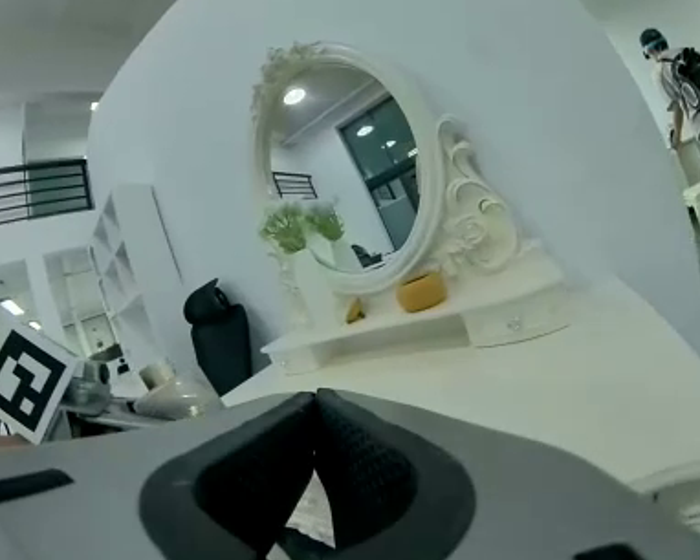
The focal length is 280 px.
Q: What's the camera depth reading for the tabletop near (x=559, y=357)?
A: 13.1 inches.
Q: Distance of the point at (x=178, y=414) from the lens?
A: 6.9 inches.
